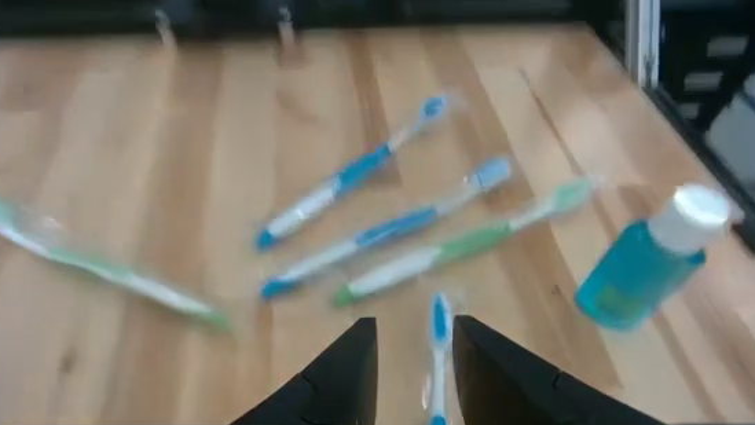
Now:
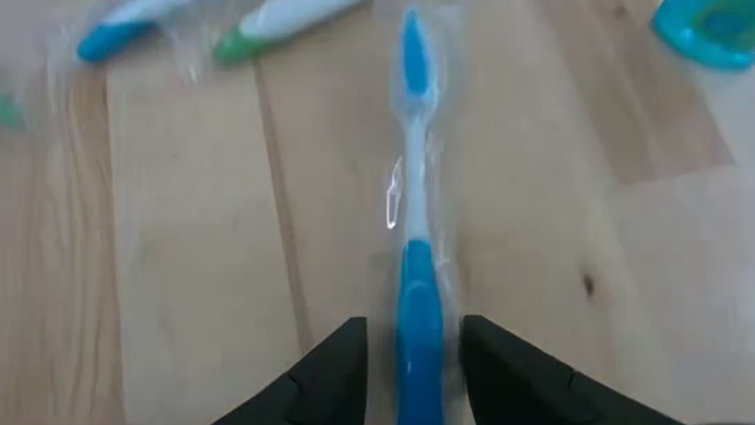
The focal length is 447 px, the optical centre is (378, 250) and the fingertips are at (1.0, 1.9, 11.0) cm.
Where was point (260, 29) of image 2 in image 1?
[358, 290]
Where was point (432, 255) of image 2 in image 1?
out of view
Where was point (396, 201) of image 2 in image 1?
[428, 394]
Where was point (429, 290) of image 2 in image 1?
out of view
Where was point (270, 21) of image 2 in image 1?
[363, 286]
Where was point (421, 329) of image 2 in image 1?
out of view
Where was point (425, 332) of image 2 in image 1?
out of view
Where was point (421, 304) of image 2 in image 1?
out of view
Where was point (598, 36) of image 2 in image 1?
[544, 305]
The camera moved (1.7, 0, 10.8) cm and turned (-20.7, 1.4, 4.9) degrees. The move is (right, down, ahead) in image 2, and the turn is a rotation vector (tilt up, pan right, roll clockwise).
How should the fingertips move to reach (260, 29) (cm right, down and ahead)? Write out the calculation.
Match in image 1: (358, 290)
Lens distortion: small
Corrected for the turn = (358, 290) rotated by (20.7, -1.4, -4.9) degrees = (343, 128)
Shift in y = 128 − 29 = 99 px
Pixels from centre = 128 − 250 = -122 px
Depth = (focal length × move down − pixels from centre × move ahead) ÷ shift = (447 × 0 − (-122) × 10.8) ÷ 99 = (0 − (-1317.6)) ÷ 99 = 1317.6 ÷ 99 = 13.3 cm
Right of the camera = (x − centre x) × depth ÷ focal length = (260 − 378) × 13.3 ÷ 447 = -3.5 cm
Down from the camera = (y − centre y) × depth ÷ focal length = (29 − 250) × 13.3 ÷ 447 = -6.6 cm
From the fingertips = (right, down, depth) − fingertips = (-3.5, -6.6, 13.3) − (1.0, 1.9, 11.0) = (-4.5, -8.5, 2.3) cm
Would closing now pinch that exact spot? no
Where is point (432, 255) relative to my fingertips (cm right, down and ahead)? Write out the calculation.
Match in image 1: out of view, so can't triangulate
Depth by eye ≈ 11.8 cm
Right of the camera = (x − centre x) × depth ÷ focal length = (432 − 378) × 11.8 ÷ 447 = 1.4 cm
Down from the camera = (y − centre y) × depth ÷ focal length = (255 − 250) × 11.8 ÷ 447 = 0.1 cm
From the fingertips = (right, down, depth) − fingertips = (1.4, 0.1, 11.8) − (1.0, 1.9, 11.0) = (0.4, -1.8, 0.8) cm
Would closing now pinch that exact spot? maybe
